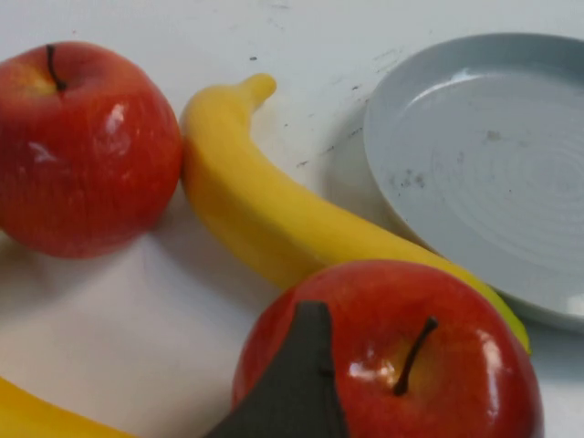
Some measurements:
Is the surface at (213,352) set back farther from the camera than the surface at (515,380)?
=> yes
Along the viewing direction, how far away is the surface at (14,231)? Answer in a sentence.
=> That's 19.9cm.
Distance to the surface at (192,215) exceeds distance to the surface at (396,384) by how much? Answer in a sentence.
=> My estimate is 11.8cm.
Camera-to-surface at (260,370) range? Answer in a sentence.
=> It's roughly 13.4cm from the lens.
